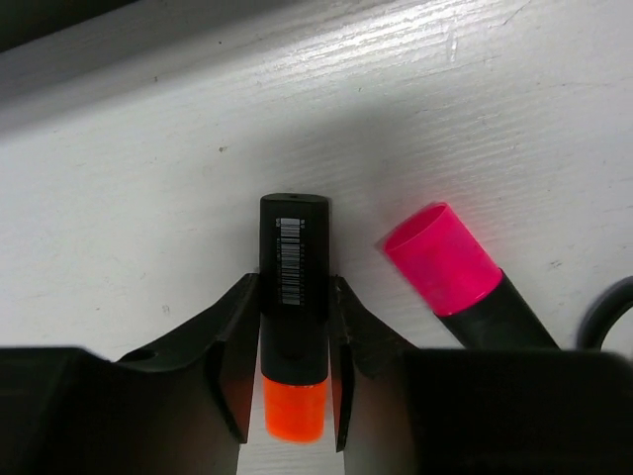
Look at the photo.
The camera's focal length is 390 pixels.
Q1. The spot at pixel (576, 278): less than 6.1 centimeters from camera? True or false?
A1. false

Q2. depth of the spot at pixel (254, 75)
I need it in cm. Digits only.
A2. 12.6

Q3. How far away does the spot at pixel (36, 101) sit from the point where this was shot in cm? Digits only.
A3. 13.8

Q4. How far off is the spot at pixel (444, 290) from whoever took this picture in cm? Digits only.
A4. 12.8

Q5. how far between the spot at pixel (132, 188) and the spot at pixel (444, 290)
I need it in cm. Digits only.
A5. 11.9

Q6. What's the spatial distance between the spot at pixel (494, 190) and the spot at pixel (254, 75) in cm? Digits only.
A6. 8.8

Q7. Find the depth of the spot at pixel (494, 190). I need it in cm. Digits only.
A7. 13.0

